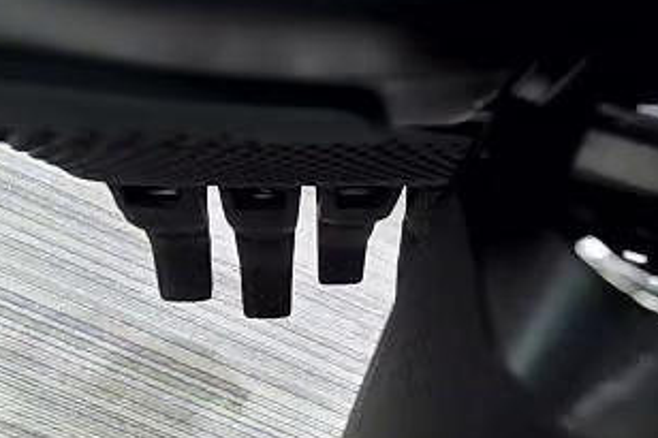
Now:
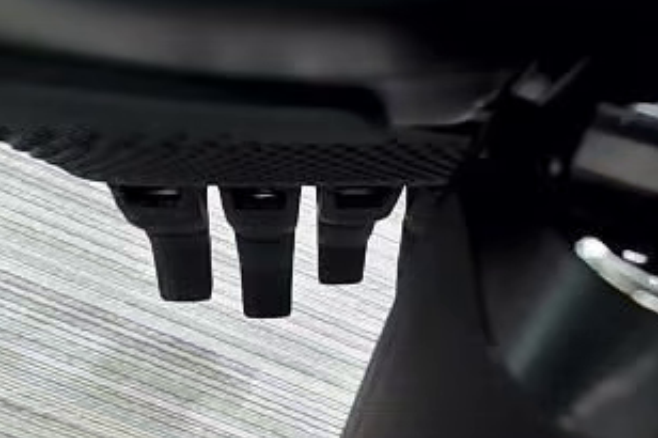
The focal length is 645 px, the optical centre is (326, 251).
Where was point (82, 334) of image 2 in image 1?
[75, 351]
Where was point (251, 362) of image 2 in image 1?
[243, 384]
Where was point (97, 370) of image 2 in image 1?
[89, 389]
